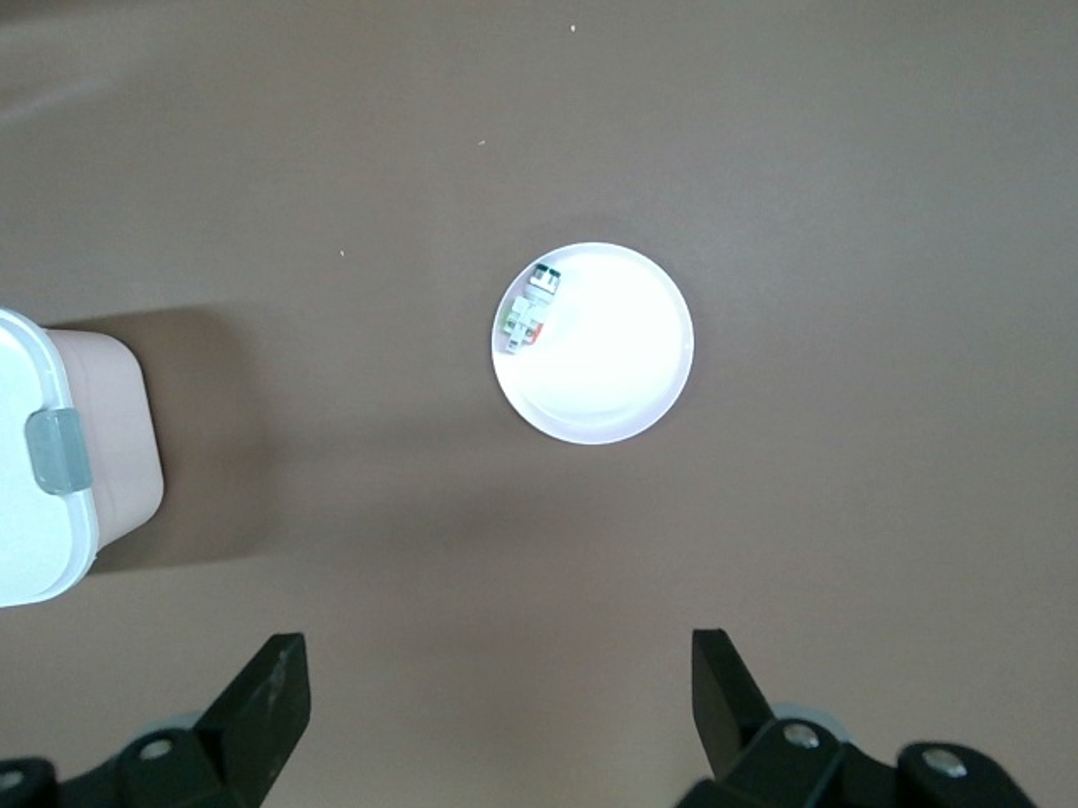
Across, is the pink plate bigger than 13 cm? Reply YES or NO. YES
